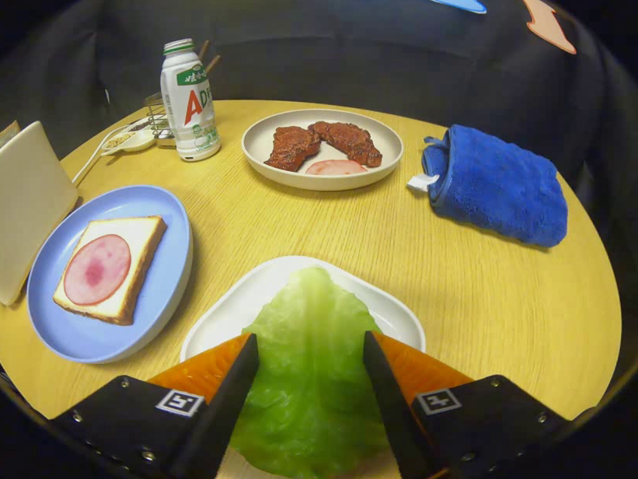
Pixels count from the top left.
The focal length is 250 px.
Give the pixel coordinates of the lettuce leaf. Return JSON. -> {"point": [309, 382]}
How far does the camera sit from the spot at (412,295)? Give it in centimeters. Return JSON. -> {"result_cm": 18.3}
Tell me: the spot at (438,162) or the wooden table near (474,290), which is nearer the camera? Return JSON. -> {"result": "wooden table near (474,290)"}
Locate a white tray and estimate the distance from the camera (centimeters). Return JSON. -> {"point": [241, 309], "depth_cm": 16.6}
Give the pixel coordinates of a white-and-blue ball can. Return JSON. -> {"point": null}
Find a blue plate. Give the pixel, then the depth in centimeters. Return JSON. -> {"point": [163, 211], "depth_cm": 21.5}
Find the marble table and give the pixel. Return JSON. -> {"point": null}
